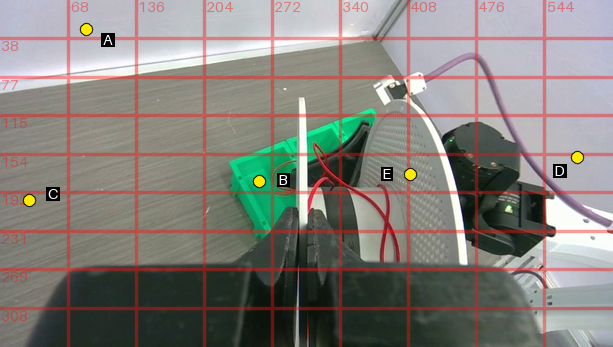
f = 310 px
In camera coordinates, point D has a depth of 0.660 meters.
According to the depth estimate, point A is 0.540 meters from the camera.
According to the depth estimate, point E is 0.167 meters from the camera.
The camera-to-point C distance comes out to 0.484 meters.
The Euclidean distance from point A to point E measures 0.632 meters.
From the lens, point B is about 0.628 meters away.
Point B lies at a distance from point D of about 0.675 meters.
